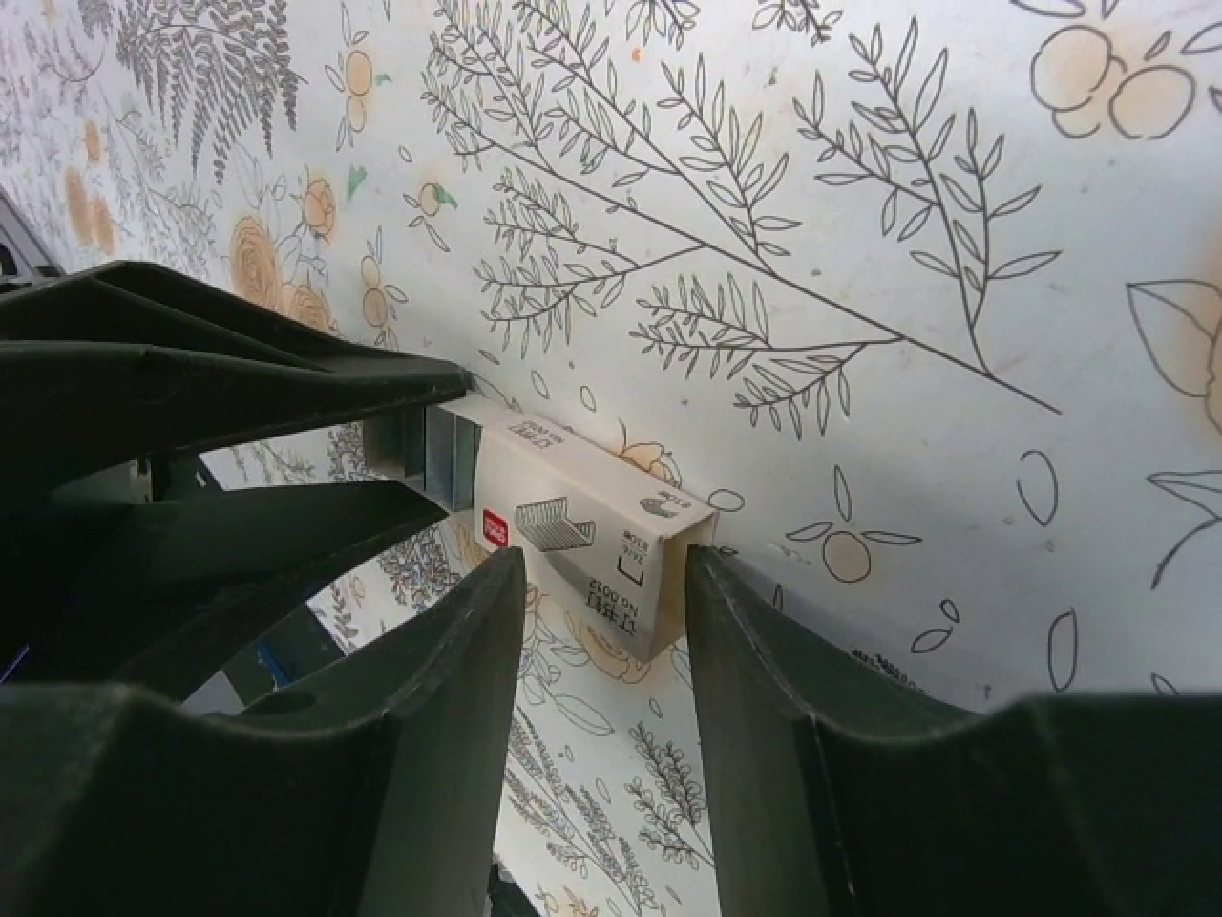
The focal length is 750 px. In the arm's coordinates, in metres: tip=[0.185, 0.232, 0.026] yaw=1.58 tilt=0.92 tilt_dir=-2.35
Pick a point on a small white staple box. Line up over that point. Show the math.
Small white staple box: pixel (604, 533)
Going straight down, the gripper lands at: (604, 563)
Gap right in the picture ≈ 0.001 m
Gap up in the picture ≈ 0.006 m
Picture right, in the arm's axes = (cos(yaw), sin(yaw)) = (cos(1.58), sin(1.58)) = (-0.009, 1.000)
Picture up, in the arm's axes = (-sin(yaw), cos(yaw)) = (-1.000, -0.009)
Move = gap right × picture right + gap up × picture up = 0.001 × (-0.009, 1.000) + 0.006 × (-1.000, -0.009) = (-0.006, 0.001) m
New position = tip + move = (0.185, 0.232) + (-0.006, 0.001) = (0.179, 0.233) m
Length of the move = √((-0.006)² + 0.001²) = 0.006 m
Lined up to begin with (within 0.02 m)? 0.006 < 0.02, so yes
